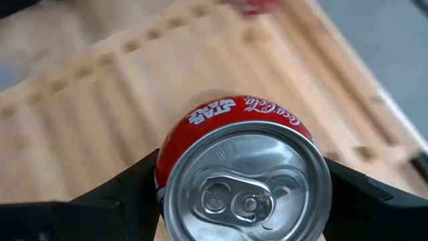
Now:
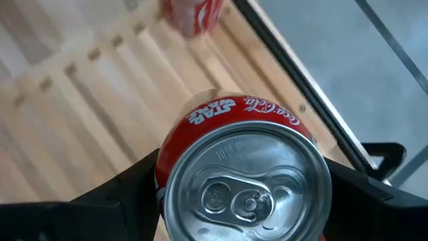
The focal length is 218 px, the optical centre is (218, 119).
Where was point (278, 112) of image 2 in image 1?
on the gripper
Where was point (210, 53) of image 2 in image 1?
[273, 36]
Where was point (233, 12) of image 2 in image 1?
out of view
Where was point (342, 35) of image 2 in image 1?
[410, 56]
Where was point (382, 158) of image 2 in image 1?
out of view
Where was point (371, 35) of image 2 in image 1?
out of view
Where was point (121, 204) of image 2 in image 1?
on the gripper
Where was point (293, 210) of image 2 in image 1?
moved
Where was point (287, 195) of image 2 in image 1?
moved
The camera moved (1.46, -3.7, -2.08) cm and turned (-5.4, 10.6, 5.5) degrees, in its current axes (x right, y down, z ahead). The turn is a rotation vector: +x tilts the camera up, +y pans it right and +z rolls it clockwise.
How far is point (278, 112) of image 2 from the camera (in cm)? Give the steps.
Same point in image 1: it moves with the camera, so can't triangulate
Estimated depth ≈ 7.4 cm
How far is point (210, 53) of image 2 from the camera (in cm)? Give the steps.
Same point in image 1: (273, 36)
Lens distortion: small
With the camera's turn undone = (273, 36) rotated by (5.4, -10.6, -5.5) degrees = (224, 11)
Shift in y = 11 - 53 = -42 px
Pixels from centre = 11 - 119 = -108 px
Depth = (focal length × move down - pixels from centre × move ahead) / shift = (218 × (-3.7) - (-108) × (-2.08)) / (-42) = (-806.6 - 224.64) / (-42) = -1031.24 / (-42) = 24.6 cm
